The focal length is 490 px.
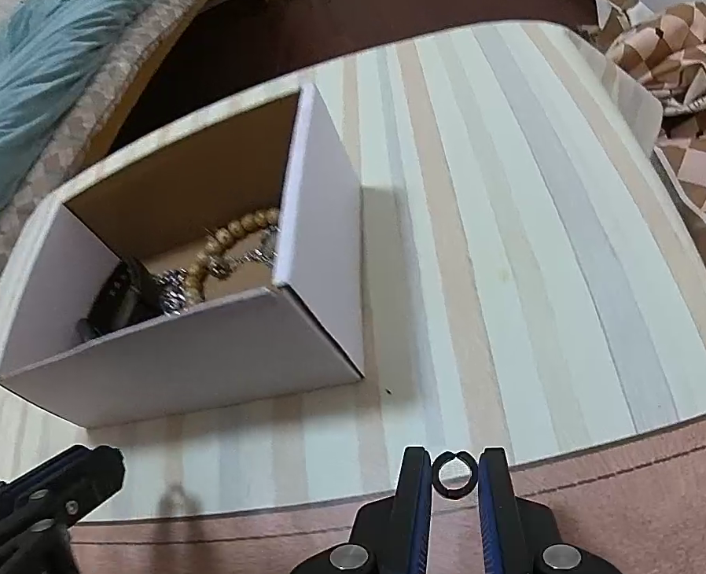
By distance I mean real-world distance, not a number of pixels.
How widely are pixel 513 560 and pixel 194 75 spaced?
1985mm

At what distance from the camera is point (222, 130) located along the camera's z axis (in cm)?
23.5

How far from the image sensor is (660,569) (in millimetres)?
115

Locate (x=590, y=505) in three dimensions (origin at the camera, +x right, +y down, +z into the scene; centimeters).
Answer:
(7.8, 7.4, 13.8)

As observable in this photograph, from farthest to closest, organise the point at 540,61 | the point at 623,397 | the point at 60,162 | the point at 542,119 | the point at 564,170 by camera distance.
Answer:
the point at 60,162
the point at 540,61
the point at 542,119
the point at 564,170
the point at 623,397

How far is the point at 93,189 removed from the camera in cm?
25.9

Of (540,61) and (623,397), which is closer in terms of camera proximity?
(623,397)

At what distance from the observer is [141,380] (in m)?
0.19

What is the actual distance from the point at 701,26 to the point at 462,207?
2.029 ft

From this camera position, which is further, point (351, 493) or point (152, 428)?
point (152, 428)

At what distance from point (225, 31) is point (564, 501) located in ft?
7.51

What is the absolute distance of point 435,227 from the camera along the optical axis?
0.760 feet

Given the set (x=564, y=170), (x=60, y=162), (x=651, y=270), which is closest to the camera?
(x=651, y=270)

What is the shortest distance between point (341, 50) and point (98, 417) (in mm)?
1402

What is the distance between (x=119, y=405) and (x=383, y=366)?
133 mm

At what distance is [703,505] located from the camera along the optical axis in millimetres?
120

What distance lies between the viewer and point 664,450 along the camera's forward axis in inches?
5.40

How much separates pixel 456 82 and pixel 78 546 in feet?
1.19

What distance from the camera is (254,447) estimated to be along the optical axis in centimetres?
20.1

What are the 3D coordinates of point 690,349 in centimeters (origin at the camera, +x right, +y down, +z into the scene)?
(12.9, 2.2, 15.3)

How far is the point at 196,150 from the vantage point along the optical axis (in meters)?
0.24

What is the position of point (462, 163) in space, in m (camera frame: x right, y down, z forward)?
(0.057, -0.067, 0.252)

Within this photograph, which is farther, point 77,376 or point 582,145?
point 582,145
